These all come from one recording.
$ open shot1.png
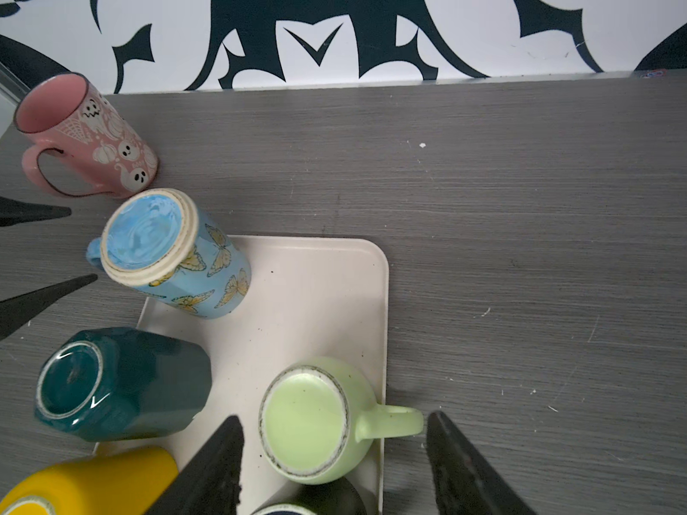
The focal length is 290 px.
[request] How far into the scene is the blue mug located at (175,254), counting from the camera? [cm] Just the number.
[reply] 22.1
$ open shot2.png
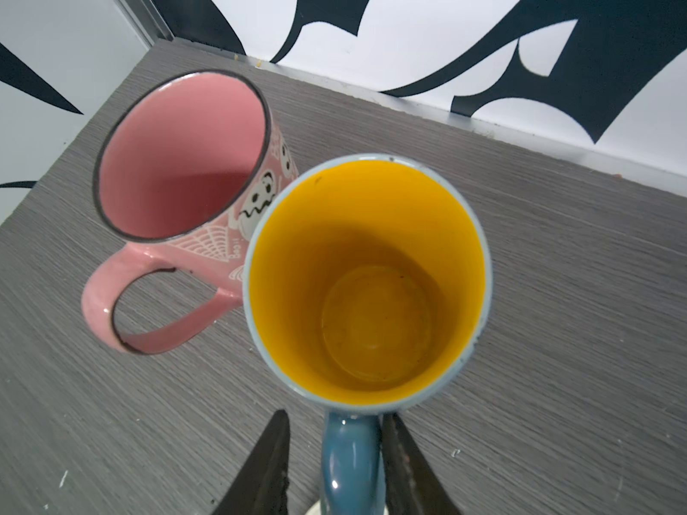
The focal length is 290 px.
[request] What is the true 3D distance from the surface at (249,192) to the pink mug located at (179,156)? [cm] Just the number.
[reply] 7.7
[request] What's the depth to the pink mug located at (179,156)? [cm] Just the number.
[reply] 16.0
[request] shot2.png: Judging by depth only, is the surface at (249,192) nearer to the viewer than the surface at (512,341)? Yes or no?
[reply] yes
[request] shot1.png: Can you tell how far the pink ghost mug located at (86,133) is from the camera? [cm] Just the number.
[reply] 31.6
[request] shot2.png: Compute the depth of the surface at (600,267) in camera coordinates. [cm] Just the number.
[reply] 19.8
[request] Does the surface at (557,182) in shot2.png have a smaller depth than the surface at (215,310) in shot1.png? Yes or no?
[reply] yes
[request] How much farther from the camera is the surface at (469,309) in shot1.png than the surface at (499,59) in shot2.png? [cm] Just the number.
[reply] 6.1
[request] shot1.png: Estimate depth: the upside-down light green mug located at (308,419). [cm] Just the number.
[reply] 17.6
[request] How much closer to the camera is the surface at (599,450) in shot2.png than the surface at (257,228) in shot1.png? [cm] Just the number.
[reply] 19.6
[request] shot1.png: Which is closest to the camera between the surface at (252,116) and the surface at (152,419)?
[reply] surface at (152,419)
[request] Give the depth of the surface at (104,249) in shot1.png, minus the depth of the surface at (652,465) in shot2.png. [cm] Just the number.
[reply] 6.8
